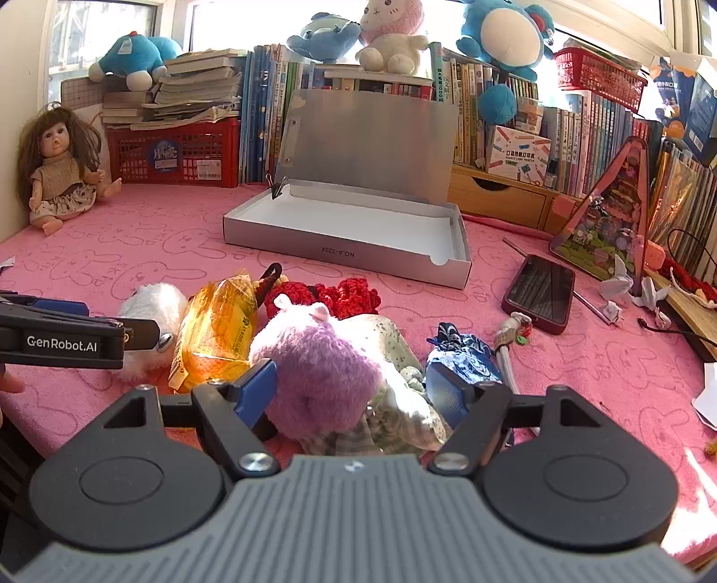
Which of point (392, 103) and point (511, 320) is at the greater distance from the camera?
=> point (392, 103)
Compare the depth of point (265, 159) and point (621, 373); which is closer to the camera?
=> point (621, 373)
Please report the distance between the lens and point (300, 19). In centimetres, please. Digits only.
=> 65.8
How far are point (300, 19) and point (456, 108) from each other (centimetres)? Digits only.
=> 51.2
